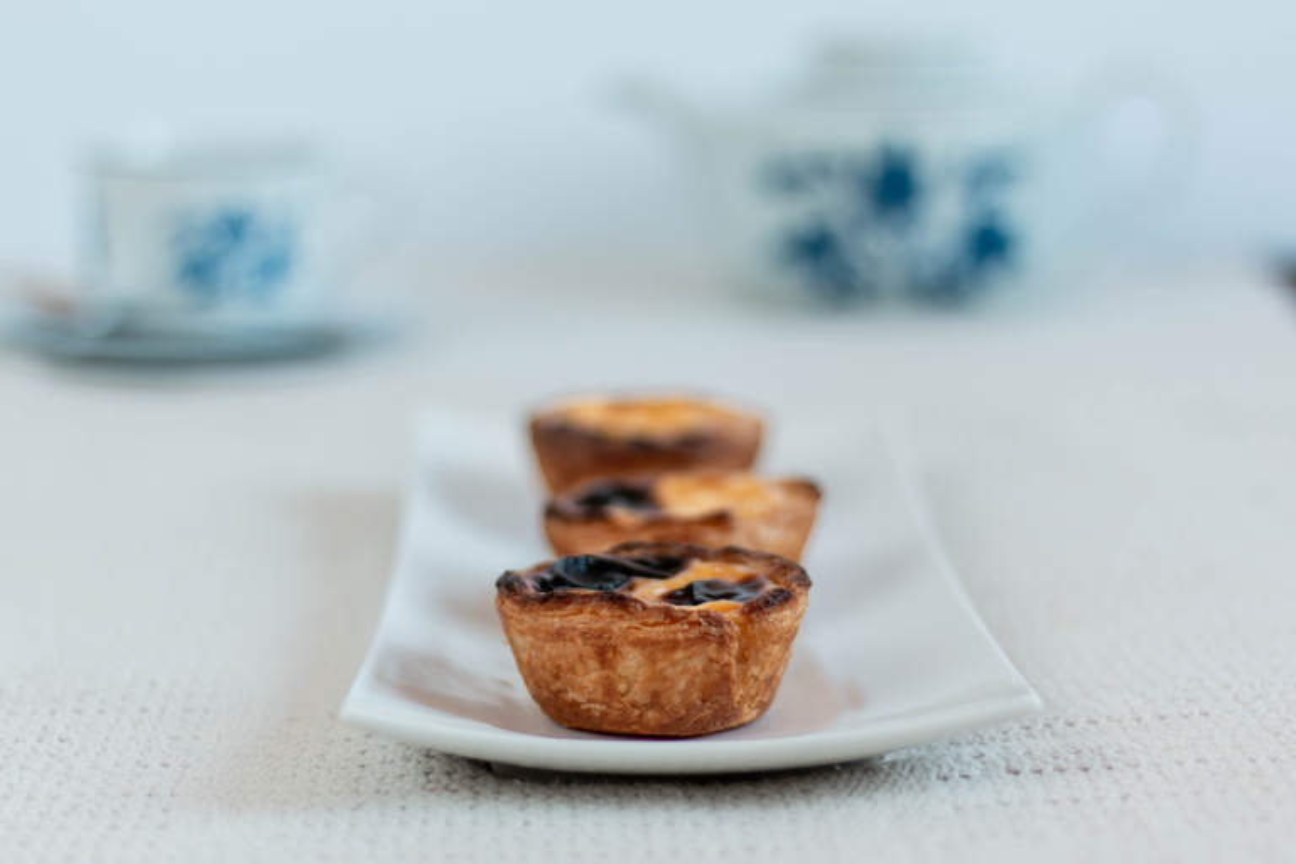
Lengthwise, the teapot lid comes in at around 8.4 cm.
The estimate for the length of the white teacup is 10.7 cm.
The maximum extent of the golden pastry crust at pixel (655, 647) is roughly 6.5 cm.
